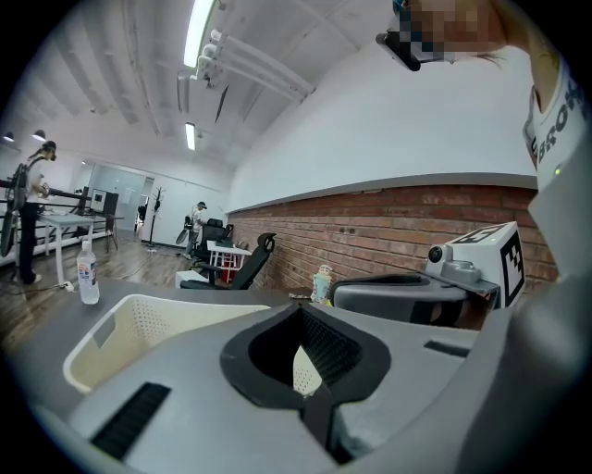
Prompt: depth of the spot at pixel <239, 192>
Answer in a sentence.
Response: The distance between the lens and the spot at pixel <239, 192> is 2.90m.

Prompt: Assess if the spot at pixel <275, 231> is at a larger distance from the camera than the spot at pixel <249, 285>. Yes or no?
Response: yes

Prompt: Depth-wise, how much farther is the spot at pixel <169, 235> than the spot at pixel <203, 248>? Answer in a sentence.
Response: The camera's distance to the spot at pixel <169, 235> is greater than its distance to the spot at pixel <203, 248> by 0.90m.

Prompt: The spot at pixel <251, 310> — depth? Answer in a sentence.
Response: The distance from the camera to the spot at pixel <251, 310> is 0.34m.

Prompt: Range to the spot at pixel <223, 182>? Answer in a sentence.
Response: In this image, the depth of the spot at pixel <223, 182> is roughly 4.18m.

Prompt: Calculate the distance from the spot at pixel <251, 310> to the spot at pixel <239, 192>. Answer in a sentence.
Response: The vector from the spot at pixel <251, 310> to the spot at pixel <239, 192> has a length of 3.05m.

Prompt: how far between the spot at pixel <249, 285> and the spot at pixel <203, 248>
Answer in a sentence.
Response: The estimated distance from the spot at pixel <203, 248> to the spot at pixel <249, 285> is 1.95m.

